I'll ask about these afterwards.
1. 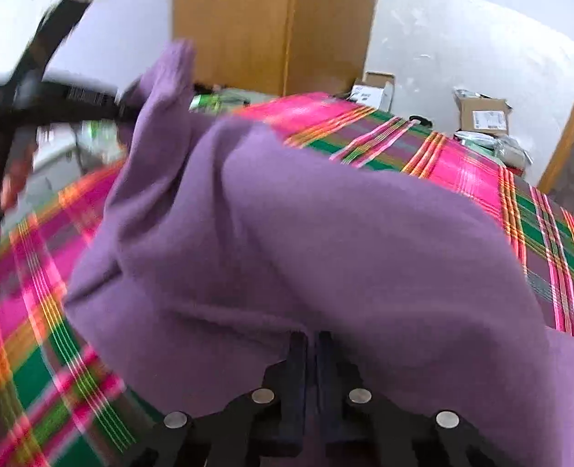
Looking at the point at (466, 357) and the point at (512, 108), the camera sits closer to the point at (466, 357).
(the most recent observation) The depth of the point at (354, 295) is 11cm.
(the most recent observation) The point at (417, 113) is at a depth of 112cm.
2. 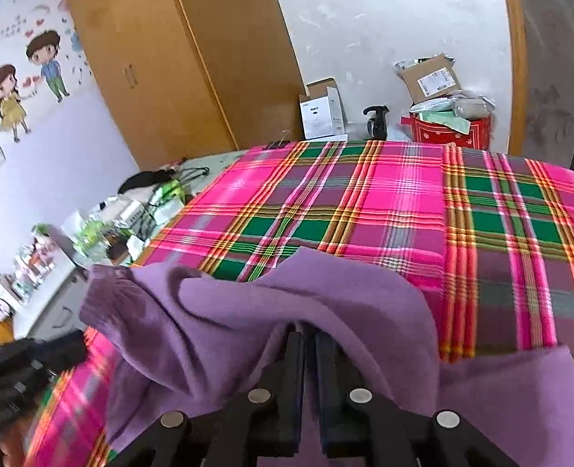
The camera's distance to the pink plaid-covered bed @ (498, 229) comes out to 23cm.
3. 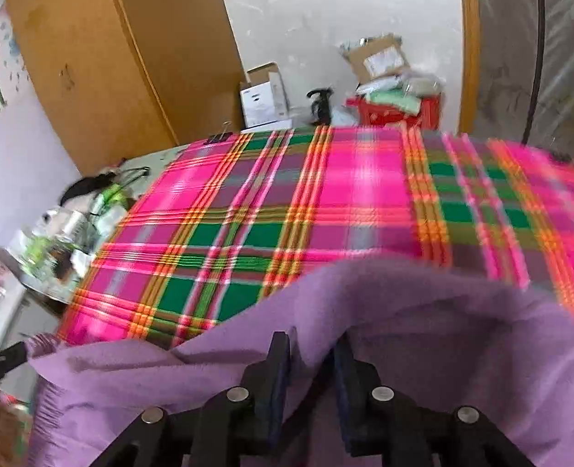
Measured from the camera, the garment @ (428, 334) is 13cm away.
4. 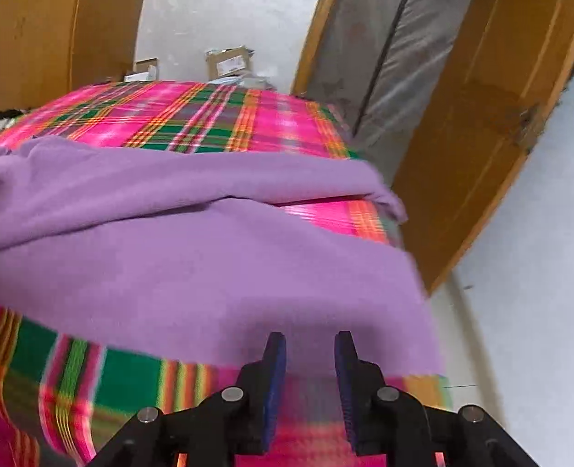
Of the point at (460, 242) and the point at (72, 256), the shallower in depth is the point at (72, 256).
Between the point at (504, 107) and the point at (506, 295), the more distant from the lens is the point at (506, 295).
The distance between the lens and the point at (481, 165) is 90cm.
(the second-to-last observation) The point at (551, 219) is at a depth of 21cm.
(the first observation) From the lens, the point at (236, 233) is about 14cm away.
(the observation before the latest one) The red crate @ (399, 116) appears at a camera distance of 81cm.
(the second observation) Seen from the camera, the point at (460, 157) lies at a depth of 35cm.
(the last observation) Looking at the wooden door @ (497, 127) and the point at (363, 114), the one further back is the point at (363, 114).
